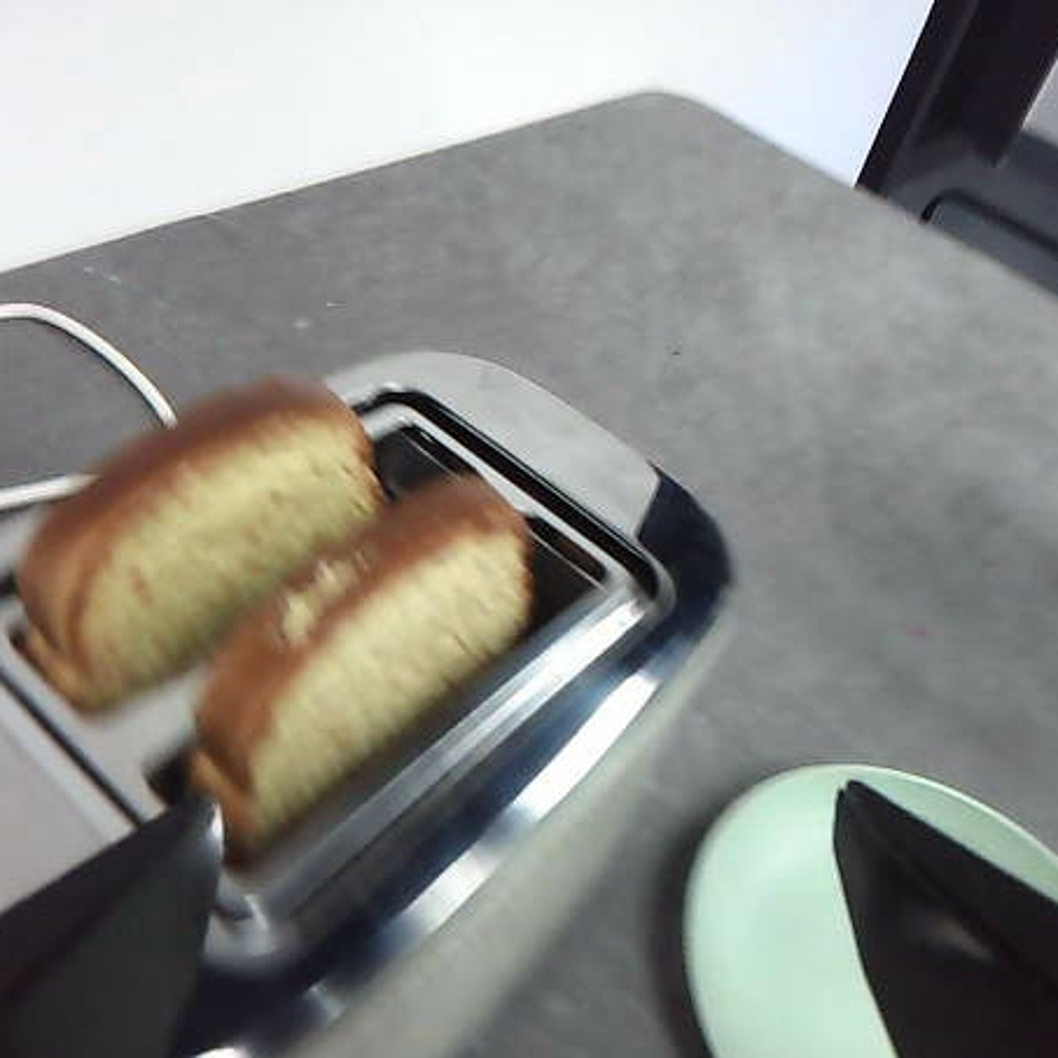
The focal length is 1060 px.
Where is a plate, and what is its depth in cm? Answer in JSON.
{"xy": [785, 1010], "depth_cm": 42.7}
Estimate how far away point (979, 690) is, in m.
0.579
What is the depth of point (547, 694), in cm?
28.1
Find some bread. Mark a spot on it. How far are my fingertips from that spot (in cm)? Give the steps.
Where the fingertips would meet: at (540, 816), depth ~ 12.3 cm
Bread: at (190, 524), depth ~ 26.5 cm
Forward = object depth - fingertip depth = 26.5 - 12.3 = 14.2 cm
Right of the fingertips ~ -8.6 cm
Down from the fingertips ~ -3.9 cm
Total distance = sqrt(forward**2 + right**2 + down**2) = sqrt(14.2**2 + (-8.6)**2 + (-3.9)**2) = 17.1 cm
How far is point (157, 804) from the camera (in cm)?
23.9
